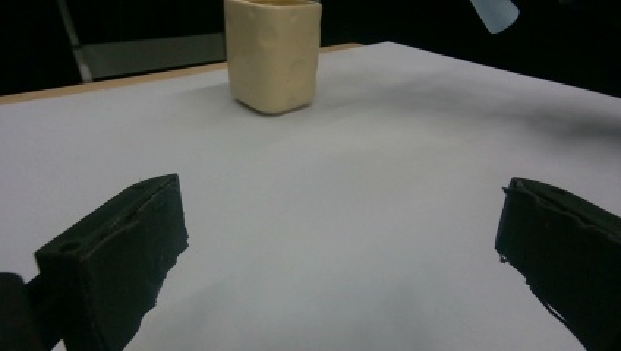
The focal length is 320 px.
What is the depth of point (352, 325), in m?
0.16
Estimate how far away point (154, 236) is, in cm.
7.6
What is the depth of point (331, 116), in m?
0.37
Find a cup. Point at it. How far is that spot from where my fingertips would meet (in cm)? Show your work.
Where the fingertips would meet: at (337, 196), depth ≈ 11.4 cm
Cup: at (273, 29), depth ≈ 30.5 cm
Forward = object depth - fingertip depth = 30.5 - 11.4 = 19.1 cm
Right of the fingertips ≈ -4.6 cm
Down from the fingertips ≈ -14.8 cm
Distance = √(forward² + right² + down²) = √(19.1² + (-4.6)² + (-14.8)²) = 24.6 cm
